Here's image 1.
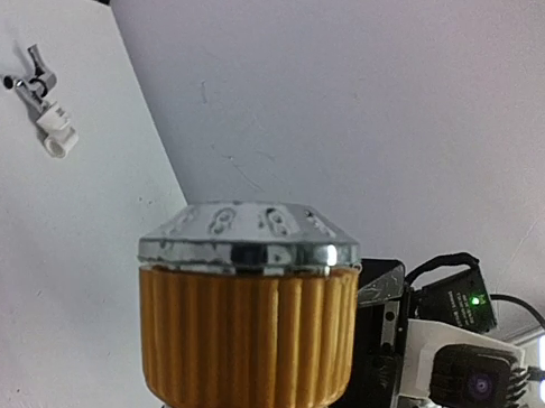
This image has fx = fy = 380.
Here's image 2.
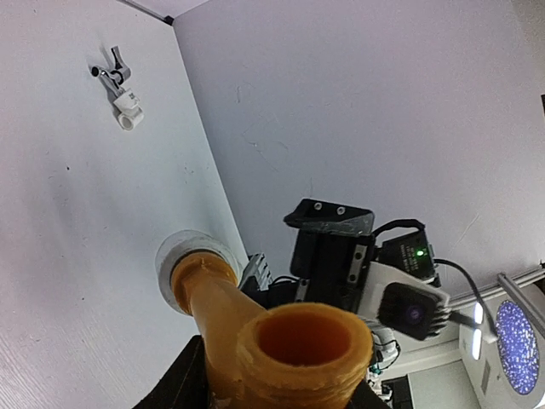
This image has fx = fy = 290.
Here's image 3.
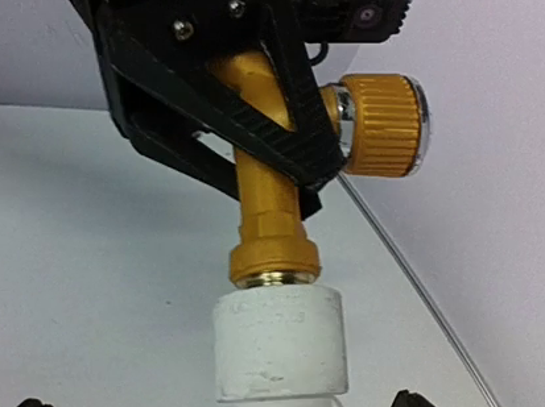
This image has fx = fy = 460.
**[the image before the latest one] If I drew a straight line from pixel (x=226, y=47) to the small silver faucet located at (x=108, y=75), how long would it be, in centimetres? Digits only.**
40.1

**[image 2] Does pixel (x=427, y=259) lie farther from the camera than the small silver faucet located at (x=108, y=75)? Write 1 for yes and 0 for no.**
0

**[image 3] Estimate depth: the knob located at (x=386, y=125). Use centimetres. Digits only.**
15.1

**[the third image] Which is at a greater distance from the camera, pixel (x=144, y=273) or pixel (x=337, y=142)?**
pixel (x=144, y=273)

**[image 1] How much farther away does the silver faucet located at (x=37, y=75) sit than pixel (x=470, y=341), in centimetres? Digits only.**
21.5

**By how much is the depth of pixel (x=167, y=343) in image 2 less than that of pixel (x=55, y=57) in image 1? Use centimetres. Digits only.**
6.7

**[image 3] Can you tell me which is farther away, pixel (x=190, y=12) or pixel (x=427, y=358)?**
pixel (x=427, y=358)

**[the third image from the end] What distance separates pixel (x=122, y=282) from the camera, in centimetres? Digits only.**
47.9

